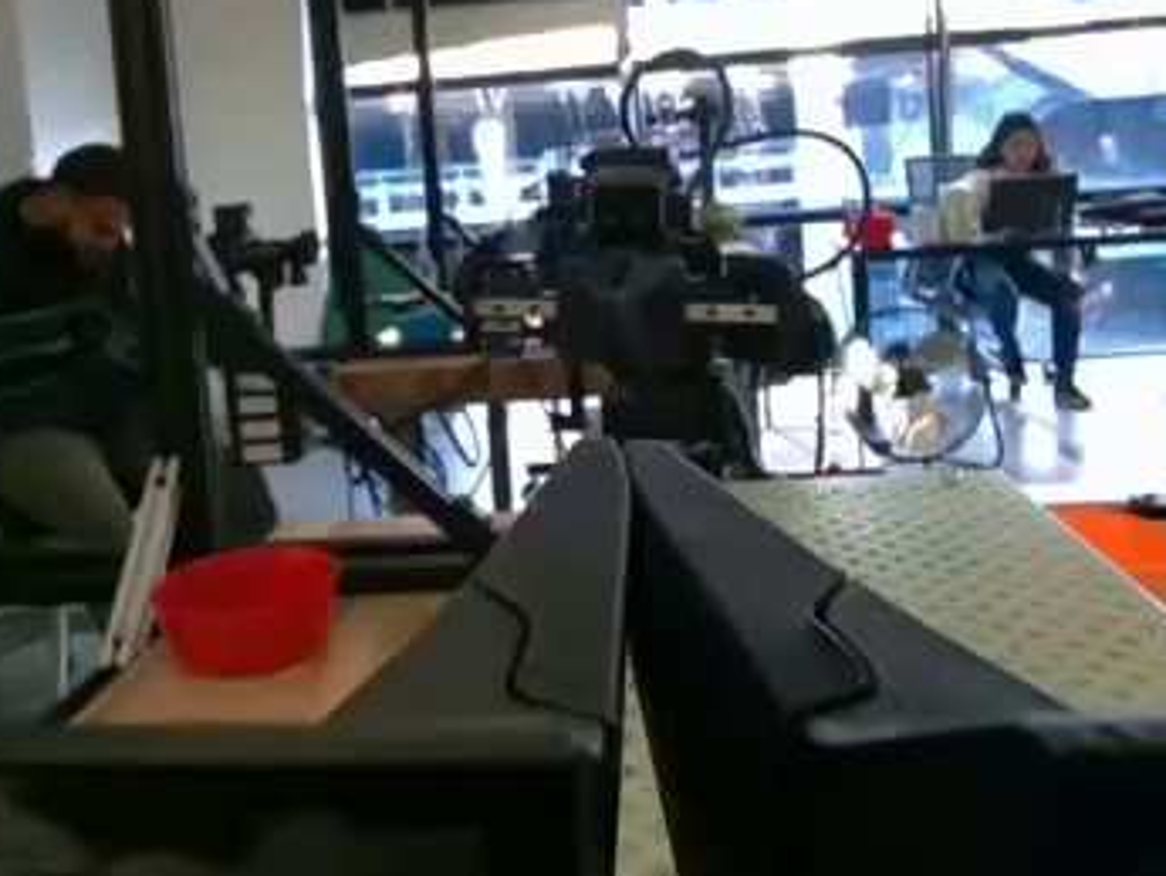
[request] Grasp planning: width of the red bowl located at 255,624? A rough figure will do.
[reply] 11 centimetres
